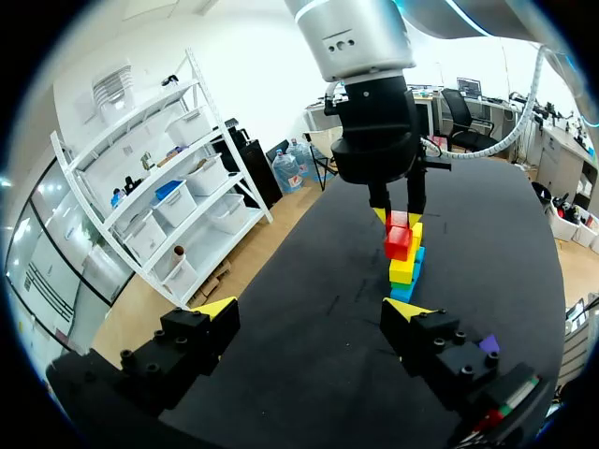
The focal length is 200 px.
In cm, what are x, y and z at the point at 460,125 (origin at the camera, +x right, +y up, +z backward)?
(132.2, 89.5, -115.1)

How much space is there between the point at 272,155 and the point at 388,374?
2303 millimetres

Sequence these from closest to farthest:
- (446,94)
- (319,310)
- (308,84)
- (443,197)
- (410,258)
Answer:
(410,258) < (319,310) < (443,197) < (446,94) < (308,84)

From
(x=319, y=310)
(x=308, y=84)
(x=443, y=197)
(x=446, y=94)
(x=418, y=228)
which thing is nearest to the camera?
(x=418, y=228)

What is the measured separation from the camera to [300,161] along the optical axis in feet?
6.690

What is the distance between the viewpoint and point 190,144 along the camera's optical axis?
3.500 ft

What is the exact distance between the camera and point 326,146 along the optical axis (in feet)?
5.058

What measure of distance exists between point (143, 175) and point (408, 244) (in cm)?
163.4

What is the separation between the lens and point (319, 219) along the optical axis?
0.483 metres

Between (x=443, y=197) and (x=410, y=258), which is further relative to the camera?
(x=443, y=197)

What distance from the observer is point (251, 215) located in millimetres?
1716

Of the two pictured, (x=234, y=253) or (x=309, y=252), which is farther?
(x=234, y=253)

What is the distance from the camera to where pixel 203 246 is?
1.558m

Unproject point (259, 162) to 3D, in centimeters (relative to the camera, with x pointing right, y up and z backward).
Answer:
(-46.7, 63.5, -176.9)

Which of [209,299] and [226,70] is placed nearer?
[209,299]

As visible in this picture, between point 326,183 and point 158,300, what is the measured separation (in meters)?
2.095

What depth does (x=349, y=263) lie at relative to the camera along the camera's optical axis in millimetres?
362

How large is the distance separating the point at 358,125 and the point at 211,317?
0.188 m

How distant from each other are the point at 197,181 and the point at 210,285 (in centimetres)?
80.1

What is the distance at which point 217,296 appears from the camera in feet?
4.329

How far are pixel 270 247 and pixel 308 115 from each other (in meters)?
1.998

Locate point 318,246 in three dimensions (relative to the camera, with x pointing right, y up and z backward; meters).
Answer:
(0.021, -0.038, -0.418)

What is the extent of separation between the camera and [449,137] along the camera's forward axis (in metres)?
1.361
